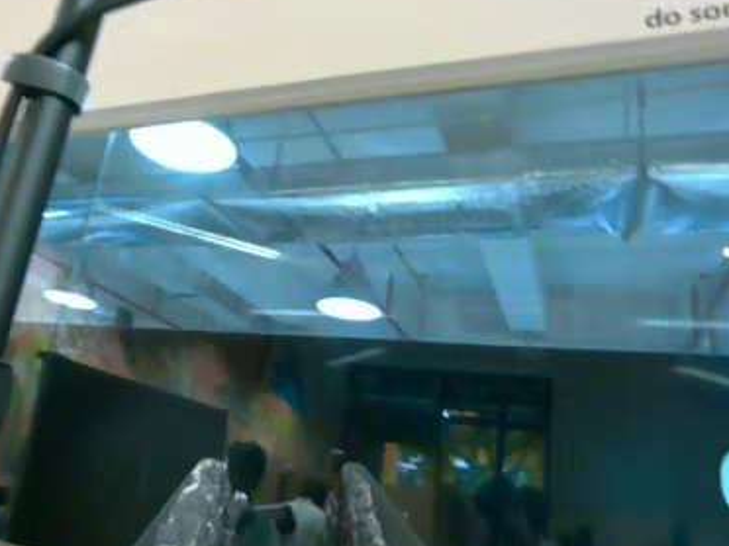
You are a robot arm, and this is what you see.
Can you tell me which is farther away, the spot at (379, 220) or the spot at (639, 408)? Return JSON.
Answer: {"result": "spot at (379, 220)"}
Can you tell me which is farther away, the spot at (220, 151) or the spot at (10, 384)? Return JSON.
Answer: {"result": "spot at (220, 151)"}
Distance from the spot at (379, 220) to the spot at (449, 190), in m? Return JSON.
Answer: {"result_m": 0.19}
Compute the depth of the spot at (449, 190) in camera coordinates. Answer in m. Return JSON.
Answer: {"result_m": 1.38}
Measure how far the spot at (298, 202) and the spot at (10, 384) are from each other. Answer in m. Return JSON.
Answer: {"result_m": 1.29}
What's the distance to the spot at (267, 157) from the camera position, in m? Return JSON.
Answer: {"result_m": 1.35}
